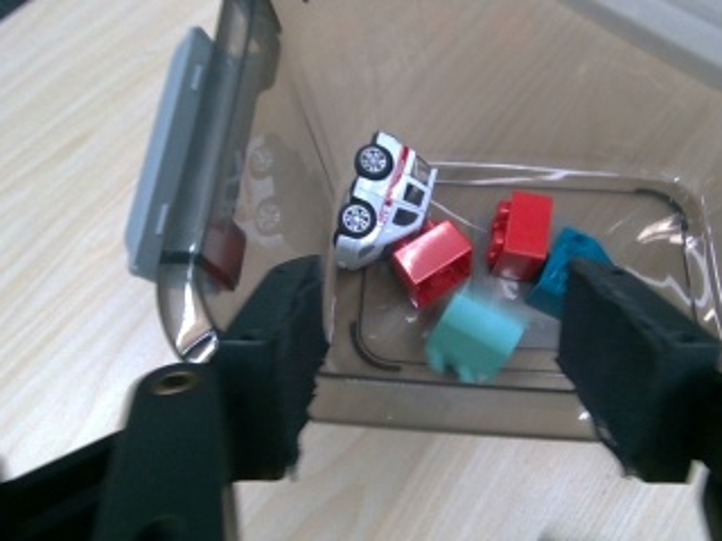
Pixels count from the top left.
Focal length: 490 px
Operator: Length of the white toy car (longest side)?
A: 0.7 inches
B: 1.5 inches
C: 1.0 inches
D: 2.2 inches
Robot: D
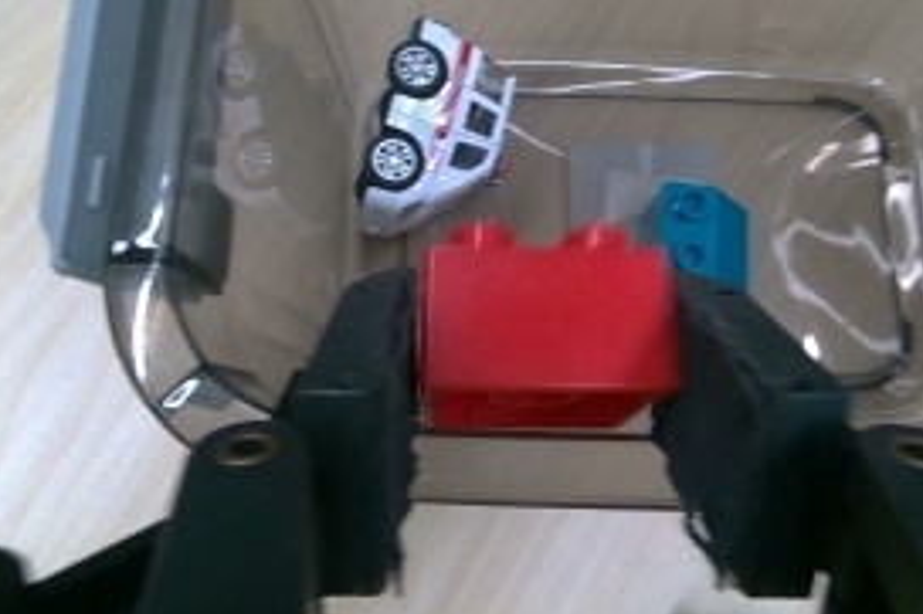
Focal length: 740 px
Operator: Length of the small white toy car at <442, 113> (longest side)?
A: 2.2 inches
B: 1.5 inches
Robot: A
